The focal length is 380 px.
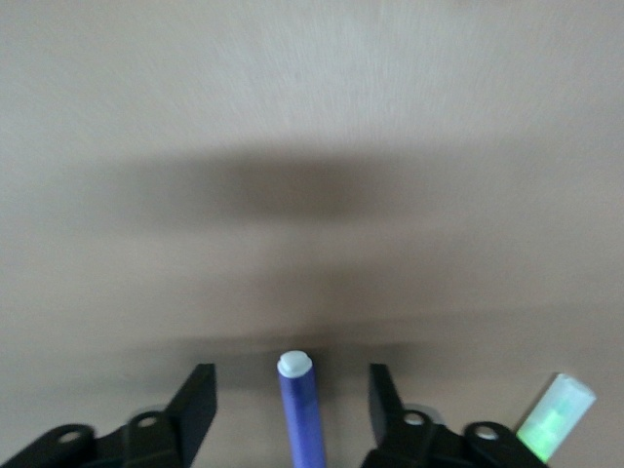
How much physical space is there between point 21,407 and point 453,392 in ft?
0.69

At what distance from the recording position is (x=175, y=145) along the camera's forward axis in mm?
148

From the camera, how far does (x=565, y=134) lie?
0.14m

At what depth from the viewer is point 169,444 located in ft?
0.32

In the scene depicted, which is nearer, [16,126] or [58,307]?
[16,126]

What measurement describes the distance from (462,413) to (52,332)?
19.6cm

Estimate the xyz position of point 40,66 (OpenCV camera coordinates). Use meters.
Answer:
(-0.103, -0.064, 0.141)

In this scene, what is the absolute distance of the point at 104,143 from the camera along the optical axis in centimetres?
14.8

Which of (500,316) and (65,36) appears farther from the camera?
(500,316)

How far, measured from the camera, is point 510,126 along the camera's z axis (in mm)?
145

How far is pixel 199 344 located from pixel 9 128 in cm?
11.7

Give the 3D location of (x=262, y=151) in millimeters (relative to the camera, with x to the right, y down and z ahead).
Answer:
(-21, -34, 149)

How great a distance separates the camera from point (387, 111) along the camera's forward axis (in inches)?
5.66

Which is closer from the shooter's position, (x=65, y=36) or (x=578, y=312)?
(x=65, y=36)

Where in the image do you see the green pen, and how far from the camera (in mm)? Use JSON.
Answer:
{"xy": [556, 416], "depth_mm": 173}

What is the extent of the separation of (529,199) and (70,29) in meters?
0.19

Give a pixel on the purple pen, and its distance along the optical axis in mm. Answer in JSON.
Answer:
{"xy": [299, 409], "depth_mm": 171}

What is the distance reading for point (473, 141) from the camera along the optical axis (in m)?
0.15

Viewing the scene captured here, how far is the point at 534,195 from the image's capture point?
15.2cm
